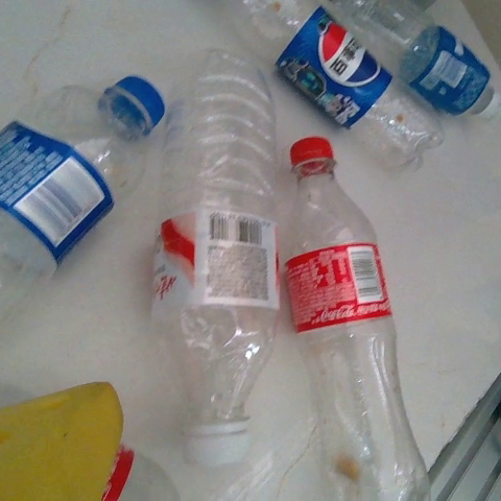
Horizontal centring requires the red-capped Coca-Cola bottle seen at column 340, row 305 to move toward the left.
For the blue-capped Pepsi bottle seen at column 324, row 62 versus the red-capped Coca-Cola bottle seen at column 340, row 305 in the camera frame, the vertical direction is up.
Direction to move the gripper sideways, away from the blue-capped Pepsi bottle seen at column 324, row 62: left.
